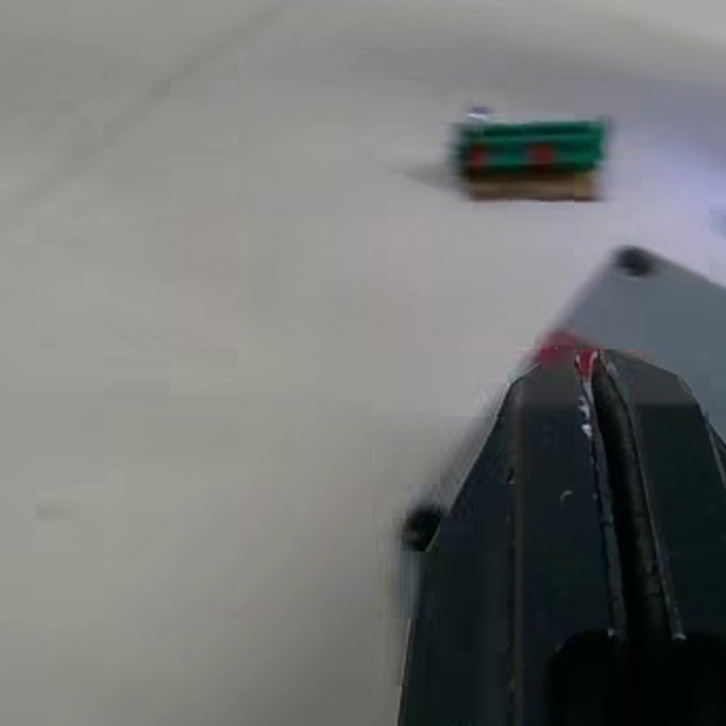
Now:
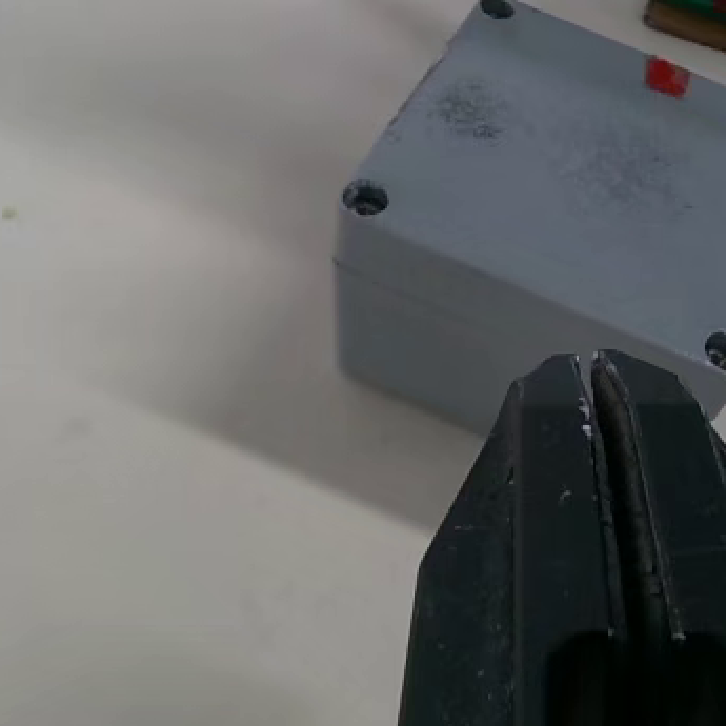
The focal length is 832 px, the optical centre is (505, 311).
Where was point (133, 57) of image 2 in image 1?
[215, 310]
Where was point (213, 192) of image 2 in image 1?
[296, 471]
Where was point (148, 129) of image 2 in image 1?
[227, 395]
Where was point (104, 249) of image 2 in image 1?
[172, 547]
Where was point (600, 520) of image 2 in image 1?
on the gripper
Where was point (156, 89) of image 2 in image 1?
[238, 346]
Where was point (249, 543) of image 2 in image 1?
out of view
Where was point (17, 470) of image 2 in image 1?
out of view
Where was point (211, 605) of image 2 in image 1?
out of view
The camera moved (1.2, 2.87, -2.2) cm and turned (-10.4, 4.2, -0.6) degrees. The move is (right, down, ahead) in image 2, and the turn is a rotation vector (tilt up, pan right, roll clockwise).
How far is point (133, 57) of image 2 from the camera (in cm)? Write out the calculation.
Match in image 1: (215, 310)
Lens distortion: small
With the camera's turn undone = (215, 310) rotated by (10.4, -4.2, 0.6) degrees = (140, 151)
Disparity in y = 151 − 57 = 94 px
Pixels from centre = 151 − 311 = -160 px
Depth = (focal length × move down − pixels from centre × move ahead) ÷ disparity = (832 × 2.87 − (-160) × (-2.2)) ÷ 94 = (2387.84 − 352) ÷ 94 = 2035.84 ÷ 94 = 21.7 cm
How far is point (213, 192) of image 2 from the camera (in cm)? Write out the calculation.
Match in image 1: (296, 471)
Lens distortion: small
With the camera's turn undone = (296, 471) rotated by (10.4, -4.2, 0.6) degrees = (233, 317)
Disparity in y = 317 − 192 = 125 px
Pixels from centre = 317 − 311 = 6 px
Depth = (focal length × move down − pixels from centre × move ahead) ÷ disparity = (832 × 2.87 − 6 × (-2.2)) ÷ 125 = (2387.84 − (-13.2)) ÷ 125 = 2401.04 ÷ 125 = 19.2 cm
